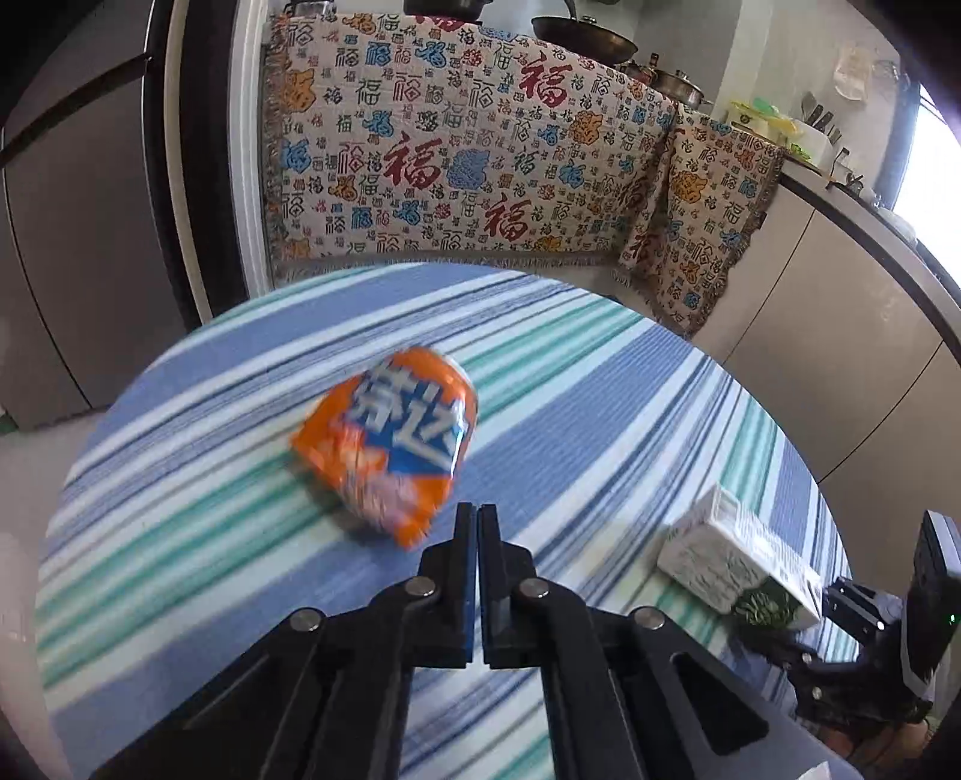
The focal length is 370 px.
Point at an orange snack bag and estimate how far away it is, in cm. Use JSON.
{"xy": [391, 450], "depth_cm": 15.2}
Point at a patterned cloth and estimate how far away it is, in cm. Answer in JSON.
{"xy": [469, 156], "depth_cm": 60.2}
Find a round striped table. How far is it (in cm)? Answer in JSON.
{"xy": [179, 480], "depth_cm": 15.2}
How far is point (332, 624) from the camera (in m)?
0.064
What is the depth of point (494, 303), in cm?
31.7
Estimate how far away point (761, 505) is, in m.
0.218
